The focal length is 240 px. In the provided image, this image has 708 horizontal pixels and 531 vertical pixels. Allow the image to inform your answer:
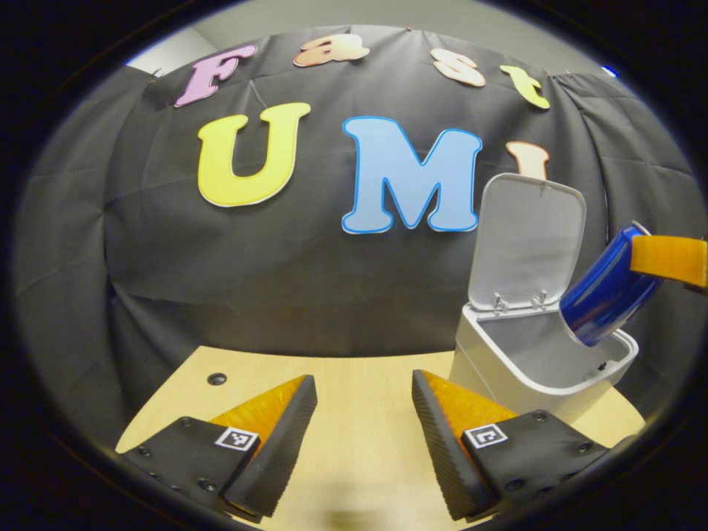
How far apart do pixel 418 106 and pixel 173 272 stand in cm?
89.1

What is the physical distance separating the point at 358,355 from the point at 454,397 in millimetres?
587

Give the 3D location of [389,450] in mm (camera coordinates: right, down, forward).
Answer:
(61, 390, 303)

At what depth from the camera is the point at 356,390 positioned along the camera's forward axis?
489mm

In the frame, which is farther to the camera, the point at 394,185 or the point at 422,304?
the point at 422,304

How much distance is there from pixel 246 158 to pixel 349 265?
42.2 cm

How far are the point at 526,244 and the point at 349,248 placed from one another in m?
0.40

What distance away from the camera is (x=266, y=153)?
51.4 cm

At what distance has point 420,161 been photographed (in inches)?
21.08

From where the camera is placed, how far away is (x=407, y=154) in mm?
527

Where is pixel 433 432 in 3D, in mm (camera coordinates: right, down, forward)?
(35, 85, 76)

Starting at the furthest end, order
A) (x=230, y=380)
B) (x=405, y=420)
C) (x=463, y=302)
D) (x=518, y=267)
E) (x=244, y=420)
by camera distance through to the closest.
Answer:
1. (x=463, y=302)
2. (x=230, y=380)
3. (x=405, y=420)
4. (x=518, y=267)
5. (x=244, y=420)

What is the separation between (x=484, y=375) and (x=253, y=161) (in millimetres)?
680

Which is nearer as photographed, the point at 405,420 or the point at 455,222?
the point at 405,420

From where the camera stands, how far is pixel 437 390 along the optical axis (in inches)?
4.30

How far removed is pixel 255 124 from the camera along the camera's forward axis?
49.3 centimetres

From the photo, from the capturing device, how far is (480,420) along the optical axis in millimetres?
71

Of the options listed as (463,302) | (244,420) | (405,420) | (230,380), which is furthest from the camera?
(463,302)

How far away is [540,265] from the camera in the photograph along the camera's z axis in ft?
0.91

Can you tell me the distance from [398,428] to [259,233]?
0.60m

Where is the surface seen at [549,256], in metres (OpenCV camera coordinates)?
(0.302, -0.019, 0.272)

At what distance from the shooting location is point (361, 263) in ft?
1.91

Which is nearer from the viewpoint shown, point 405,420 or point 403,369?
point 405,420
